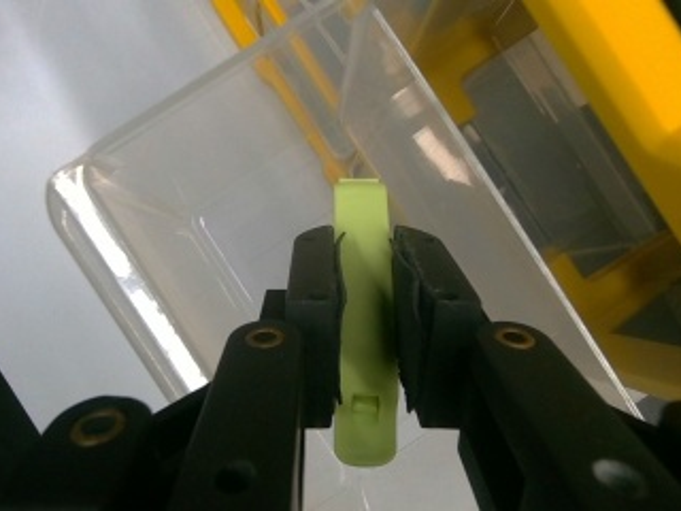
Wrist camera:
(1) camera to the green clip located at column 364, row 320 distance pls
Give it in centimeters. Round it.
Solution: Looks like 10 centimeters.
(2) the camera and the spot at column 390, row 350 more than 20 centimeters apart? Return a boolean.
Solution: false
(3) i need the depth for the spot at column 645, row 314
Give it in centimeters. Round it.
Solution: The spot at column 645, row 314 sits about 16 centimeters away.
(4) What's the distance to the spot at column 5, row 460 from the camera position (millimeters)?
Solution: Roughly 400 millimeters from the viewpoint.
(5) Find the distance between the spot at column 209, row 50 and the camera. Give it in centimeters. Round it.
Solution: The depth is 39 centimeters.
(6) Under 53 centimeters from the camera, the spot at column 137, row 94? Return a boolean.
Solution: true
